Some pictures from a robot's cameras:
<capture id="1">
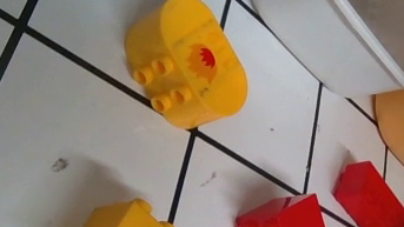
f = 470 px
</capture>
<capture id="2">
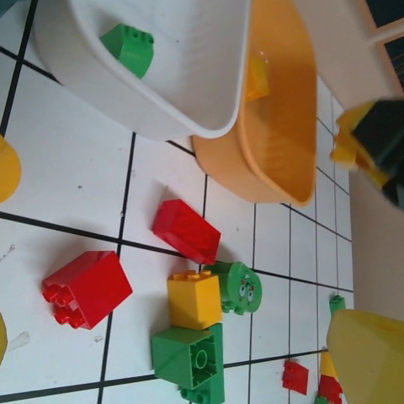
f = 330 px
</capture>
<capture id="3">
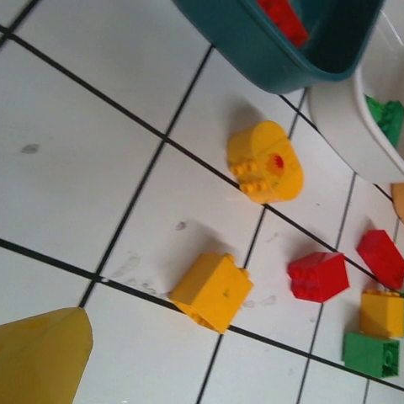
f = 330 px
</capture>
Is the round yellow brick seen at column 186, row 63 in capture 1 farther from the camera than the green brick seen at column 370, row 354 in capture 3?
no

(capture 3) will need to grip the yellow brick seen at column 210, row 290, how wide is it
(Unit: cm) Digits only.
4.3

